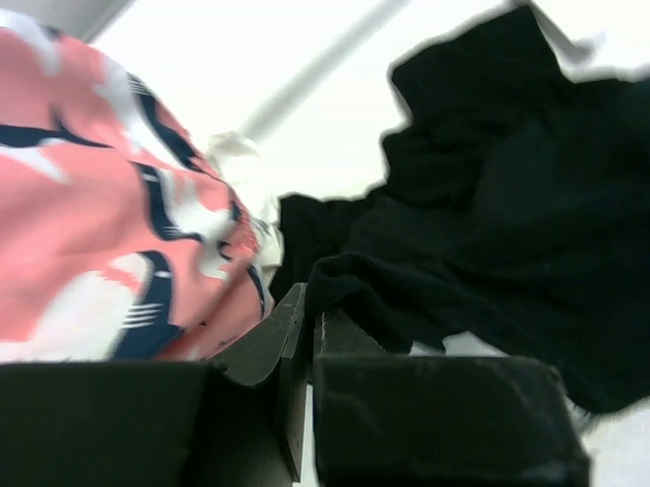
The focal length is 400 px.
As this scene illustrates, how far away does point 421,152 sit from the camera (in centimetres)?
41.2

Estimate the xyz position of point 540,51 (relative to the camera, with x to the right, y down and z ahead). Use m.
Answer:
(0.225, -0.209, 0.414)

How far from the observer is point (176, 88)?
48.1 cm

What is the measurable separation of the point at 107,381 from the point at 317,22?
510 millimetres

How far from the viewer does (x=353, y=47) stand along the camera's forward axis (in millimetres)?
455

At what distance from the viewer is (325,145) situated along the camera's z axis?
455 millimetres

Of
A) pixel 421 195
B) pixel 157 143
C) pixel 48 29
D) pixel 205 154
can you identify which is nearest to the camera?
pixel 48 29

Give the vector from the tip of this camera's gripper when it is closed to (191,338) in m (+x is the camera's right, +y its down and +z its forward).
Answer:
(-0.064, 0.029, 0.052)

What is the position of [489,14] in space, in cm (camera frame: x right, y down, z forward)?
(17.8, -25.9, 43.4)

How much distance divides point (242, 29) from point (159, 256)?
1.301ft

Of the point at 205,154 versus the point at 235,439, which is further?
the point at 205,154

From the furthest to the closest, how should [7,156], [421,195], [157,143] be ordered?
1. [421,195]
2. [157,143]
3. [7,156]

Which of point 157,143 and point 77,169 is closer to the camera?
point 77,169

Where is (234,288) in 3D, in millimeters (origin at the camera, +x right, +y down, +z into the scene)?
(-62, 27, 265)

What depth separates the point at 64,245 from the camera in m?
0.15

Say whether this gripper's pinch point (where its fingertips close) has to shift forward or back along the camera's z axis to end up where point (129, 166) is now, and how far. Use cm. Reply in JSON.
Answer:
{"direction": "forward", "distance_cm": 4.2}

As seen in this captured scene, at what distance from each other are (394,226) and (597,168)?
0.17m

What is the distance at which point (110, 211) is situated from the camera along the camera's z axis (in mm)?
171

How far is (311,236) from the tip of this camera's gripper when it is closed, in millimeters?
273

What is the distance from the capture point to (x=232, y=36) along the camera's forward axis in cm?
47.5

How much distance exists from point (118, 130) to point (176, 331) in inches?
6.14

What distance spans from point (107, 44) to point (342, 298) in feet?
1.78

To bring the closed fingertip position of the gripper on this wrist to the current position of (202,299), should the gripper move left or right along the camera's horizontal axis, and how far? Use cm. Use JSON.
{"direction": "left", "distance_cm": 5.5}

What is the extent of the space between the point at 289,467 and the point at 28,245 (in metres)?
0.12

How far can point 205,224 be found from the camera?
0.22m

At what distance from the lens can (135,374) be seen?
0.111 feet

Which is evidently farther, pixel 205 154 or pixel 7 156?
pixel 205 154
